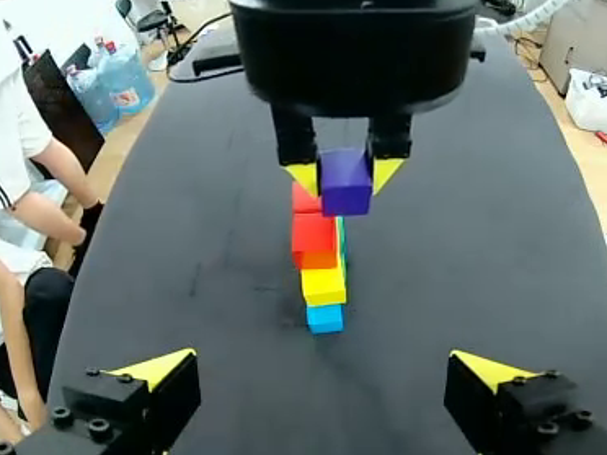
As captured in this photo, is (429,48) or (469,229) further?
(469,229)

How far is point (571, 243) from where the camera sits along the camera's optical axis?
316 mm

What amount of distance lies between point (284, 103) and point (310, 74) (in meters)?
0.012

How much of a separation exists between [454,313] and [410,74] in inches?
11.28

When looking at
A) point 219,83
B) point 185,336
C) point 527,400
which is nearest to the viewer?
point 527,400

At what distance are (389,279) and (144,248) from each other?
291 millimetres

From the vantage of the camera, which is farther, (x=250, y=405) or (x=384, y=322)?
(x=384, y=322)

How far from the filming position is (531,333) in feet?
0.907

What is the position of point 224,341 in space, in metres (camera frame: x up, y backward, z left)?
(-0.113, -0.322, 0.079)

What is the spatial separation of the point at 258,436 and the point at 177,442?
8.5cm

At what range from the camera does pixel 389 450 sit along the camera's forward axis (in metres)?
0.247

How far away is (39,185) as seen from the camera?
1491 millimetres

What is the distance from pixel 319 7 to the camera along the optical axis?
0.065 m

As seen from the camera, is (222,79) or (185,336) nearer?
(185,336)

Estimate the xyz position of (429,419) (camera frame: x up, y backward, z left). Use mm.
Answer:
(-171, -255, -110)

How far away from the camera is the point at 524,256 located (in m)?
0.320

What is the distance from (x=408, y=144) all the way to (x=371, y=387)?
21.4 cm

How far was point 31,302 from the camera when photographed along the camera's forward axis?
492 millimetres

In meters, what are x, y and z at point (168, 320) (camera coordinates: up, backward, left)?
(-0.099, -0.341, 0.146)

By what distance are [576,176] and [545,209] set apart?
0.095m

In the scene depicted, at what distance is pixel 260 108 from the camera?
1.660ft

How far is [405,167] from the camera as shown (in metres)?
0.406

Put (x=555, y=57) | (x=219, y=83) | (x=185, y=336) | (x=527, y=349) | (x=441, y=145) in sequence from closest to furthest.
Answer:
(x=527, y=349) < (x=185, y=336) < (x=441, y=145) < (x=219, y=83) < (x=555, y=57)
